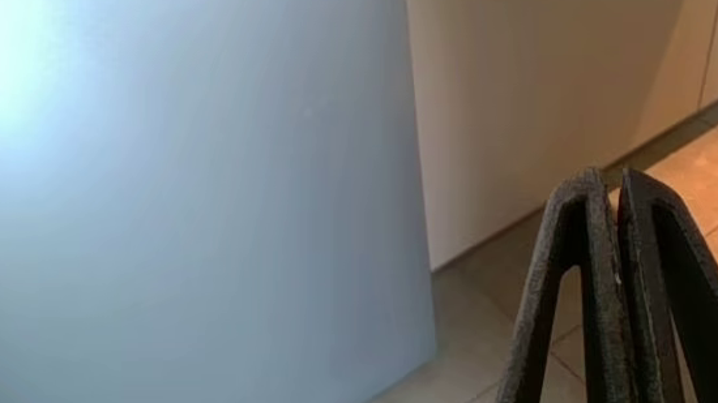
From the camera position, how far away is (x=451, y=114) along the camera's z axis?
1.03 meters

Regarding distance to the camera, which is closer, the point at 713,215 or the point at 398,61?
the point at 398,61

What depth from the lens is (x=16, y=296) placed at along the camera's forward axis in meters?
0.76

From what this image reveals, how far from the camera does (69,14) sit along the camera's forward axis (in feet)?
2.15

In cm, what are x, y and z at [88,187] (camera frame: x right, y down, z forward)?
(-21.0, -1.1, 73.8)

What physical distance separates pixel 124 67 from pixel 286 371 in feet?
1.43

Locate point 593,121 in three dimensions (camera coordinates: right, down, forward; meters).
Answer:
(0.345, -0.120, 1.215)

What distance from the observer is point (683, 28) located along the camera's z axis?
3.969 ft

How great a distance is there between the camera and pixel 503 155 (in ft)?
3.73

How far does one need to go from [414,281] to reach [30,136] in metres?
0.49

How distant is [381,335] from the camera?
106.8 centimetres

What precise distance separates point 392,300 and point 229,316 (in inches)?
8.71

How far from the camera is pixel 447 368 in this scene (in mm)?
1176

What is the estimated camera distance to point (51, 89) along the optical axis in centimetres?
67.7

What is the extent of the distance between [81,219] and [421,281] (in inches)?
17.02

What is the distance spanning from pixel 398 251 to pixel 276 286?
15.6 centimetres

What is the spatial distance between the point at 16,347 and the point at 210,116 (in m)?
0.25

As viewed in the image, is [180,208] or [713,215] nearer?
[180,208]

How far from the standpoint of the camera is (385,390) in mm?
1157

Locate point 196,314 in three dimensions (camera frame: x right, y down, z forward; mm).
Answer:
(-153, 111, 876)
